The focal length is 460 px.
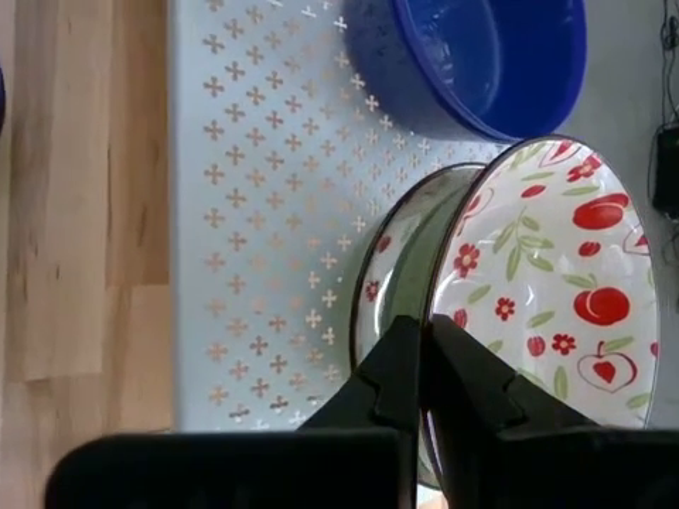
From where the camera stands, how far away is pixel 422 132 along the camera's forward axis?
21.0 cm

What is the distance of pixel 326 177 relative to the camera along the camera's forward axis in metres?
0.197

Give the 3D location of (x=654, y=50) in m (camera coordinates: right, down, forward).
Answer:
(1.845, -1.202, 2.509)

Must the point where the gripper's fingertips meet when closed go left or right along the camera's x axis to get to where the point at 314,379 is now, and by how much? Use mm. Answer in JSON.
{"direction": "left", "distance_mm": 30}

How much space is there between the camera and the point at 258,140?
18.1 cm

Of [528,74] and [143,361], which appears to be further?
[143,361]

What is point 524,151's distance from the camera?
0.418ft

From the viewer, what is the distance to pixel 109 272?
27.7 centimetres

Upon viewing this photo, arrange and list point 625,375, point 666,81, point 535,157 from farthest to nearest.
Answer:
point 666,81, point 625,375, point 535,157

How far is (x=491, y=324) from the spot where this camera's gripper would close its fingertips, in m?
0.071

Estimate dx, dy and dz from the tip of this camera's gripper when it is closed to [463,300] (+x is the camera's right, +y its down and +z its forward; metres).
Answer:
(0.024, -0.002, 0.054)

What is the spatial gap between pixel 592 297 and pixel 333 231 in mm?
107

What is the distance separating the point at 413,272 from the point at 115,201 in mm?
224

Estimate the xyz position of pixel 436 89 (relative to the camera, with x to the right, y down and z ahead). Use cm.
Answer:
(3.5, -6.0, 16.3)

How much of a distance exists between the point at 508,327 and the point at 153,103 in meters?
0.249

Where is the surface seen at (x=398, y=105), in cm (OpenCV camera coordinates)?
(2.6, -6.5, 19.8)

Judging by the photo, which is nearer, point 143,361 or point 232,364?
point 232,364

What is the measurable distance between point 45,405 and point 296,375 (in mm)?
161

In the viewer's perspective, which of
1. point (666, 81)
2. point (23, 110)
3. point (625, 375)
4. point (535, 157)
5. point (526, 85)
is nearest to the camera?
point (535, 157)

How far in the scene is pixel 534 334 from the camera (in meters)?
0.173

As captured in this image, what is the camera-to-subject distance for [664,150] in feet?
8.047

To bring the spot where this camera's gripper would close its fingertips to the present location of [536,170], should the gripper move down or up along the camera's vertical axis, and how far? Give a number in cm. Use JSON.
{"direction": "up", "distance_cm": 4.5}

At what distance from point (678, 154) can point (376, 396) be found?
3.054 m

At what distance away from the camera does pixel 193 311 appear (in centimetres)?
16.7

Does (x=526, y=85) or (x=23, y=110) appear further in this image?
(x=23, y=110)

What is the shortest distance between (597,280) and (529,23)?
140 millimetres

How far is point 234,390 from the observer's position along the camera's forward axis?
17.2cm
